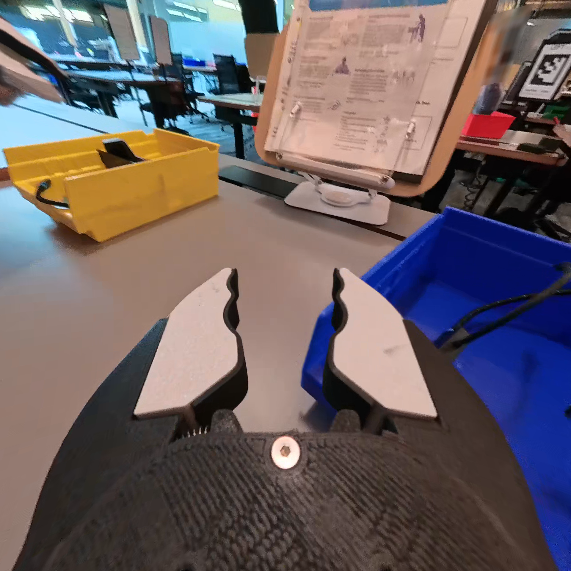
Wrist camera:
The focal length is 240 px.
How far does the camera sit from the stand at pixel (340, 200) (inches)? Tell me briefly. Along the camera's viewing axis, the stand at pixel (340, 200) is 21 inches out.
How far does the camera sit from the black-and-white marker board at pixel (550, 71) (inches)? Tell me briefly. Along the camera's viewing axis, the black-and-white marker board at pixel (550, 71) is 61 inches out.
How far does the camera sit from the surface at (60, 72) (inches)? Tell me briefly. Along the camera's viewing axis, the surface at (60, 72) is 13 inches out.
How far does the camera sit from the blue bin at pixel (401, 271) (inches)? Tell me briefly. Along the camera's viewing axis, the blue bin at pixel (401, 271) is 11 inches out.
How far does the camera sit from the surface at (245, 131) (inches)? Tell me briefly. Along the camera's viewing axis, the surface at (245, 131) is 104 inches out.
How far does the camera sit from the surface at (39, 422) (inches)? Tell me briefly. Along the camera's viewing axis, the surface at (39, 422) is 8 inches out.
